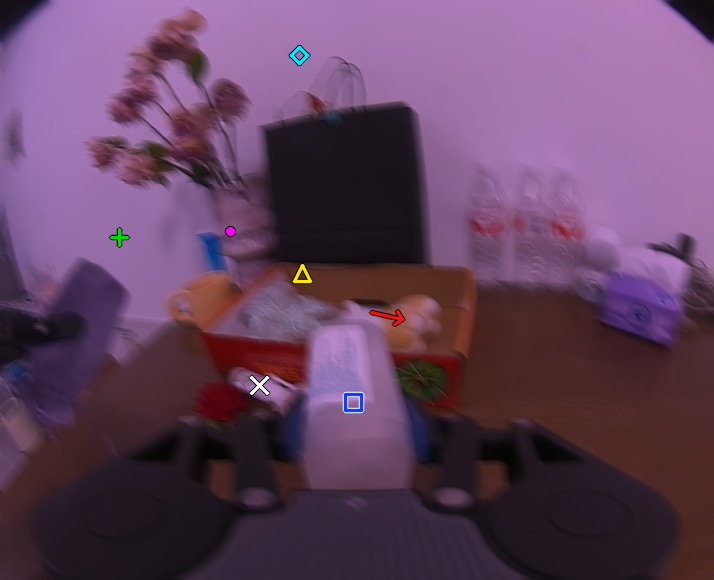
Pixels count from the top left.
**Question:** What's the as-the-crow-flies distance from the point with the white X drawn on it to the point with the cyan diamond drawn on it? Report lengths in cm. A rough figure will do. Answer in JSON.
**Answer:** {"value_cm": 61}

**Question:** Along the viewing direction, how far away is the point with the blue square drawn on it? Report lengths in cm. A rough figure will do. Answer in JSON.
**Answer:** {"value_cm": 11}

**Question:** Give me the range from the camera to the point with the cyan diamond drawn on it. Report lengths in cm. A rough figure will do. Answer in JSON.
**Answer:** {"value_cm": 49}

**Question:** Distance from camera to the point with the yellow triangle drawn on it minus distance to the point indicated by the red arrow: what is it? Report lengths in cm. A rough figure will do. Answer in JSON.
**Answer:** {"value_cm": 18}

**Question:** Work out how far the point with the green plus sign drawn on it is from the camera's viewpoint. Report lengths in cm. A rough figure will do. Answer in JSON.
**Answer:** {"value_cm": 89}

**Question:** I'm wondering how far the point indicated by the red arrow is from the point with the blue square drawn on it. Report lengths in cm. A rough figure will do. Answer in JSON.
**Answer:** {"value_cm": 30}

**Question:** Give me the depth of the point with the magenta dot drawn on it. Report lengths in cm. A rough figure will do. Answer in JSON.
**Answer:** {"value_cm": 59}

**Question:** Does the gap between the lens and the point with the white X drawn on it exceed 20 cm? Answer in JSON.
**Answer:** {"value": true}

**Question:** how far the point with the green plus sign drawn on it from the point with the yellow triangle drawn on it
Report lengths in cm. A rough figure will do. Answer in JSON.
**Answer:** {"value_cm": 80}

